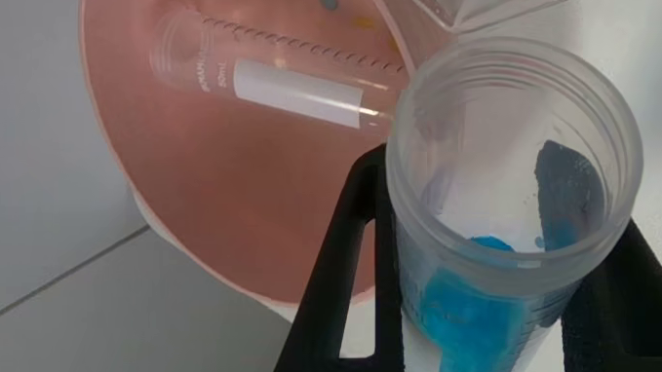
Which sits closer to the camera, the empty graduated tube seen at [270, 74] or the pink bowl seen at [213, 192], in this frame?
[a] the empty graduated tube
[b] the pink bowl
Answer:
[a] the empty graduated tube
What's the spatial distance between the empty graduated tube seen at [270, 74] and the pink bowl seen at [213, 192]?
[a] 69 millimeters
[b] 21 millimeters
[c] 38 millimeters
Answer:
[a] 69 millimeters
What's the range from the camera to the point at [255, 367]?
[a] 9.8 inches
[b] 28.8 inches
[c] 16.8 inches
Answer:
[b] 28.8 inches
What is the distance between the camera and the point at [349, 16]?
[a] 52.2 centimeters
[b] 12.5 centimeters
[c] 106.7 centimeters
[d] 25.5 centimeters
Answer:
[d] 25.5 centimeters
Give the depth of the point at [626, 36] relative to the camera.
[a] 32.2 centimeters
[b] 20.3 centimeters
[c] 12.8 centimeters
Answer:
[b] 20.3 centimeters
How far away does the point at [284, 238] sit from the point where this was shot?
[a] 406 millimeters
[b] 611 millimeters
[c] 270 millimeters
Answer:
[c] 270 millimeters
